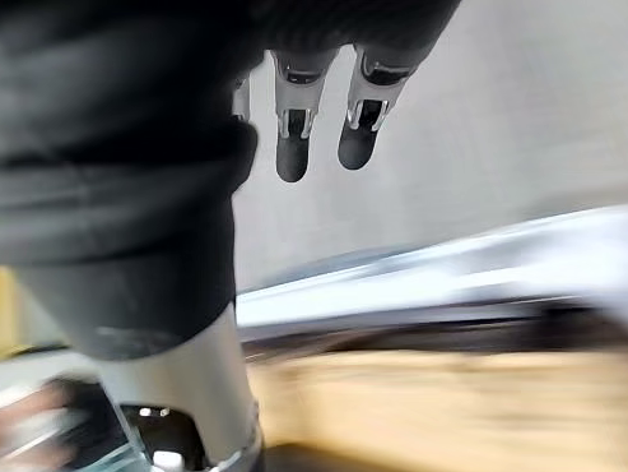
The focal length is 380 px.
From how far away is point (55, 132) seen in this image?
0.051 m

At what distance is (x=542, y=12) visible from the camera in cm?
46.6

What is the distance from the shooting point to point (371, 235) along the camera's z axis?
619mm

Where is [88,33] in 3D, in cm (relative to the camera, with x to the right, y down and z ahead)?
(-2.9, -2.6, 4.6)

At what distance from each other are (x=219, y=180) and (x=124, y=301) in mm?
29

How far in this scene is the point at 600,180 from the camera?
435mm

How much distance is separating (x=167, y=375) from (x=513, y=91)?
524mm

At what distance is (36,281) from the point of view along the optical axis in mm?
65

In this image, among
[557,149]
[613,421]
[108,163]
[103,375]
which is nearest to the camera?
[108,163]

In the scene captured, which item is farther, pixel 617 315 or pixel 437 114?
pixel 437 114

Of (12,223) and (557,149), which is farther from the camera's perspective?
(557,149)

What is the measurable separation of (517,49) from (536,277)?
42.2 centimetres

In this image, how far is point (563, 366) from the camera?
152 mm

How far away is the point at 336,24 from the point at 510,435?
16.3 centimetres

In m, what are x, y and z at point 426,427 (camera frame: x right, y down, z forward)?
(0.051, 0.090, 0.188)

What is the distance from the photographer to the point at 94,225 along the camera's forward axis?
5.8 cm

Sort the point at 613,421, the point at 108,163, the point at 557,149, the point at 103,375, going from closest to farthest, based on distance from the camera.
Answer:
the point at 108,163 → the point at 103,375 → the point at 613,421 → the point at 557,149

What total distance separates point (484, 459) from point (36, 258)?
183mm

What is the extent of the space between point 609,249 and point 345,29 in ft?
0.435

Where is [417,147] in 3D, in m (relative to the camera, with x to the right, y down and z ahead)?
(0.142, -0.125, 0.566)

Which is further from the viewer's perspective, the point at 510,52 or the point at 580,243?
the point at 510,52

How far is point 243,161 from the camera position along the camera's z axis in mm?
72

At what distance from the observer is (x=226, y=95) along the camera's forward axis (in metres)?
0.062
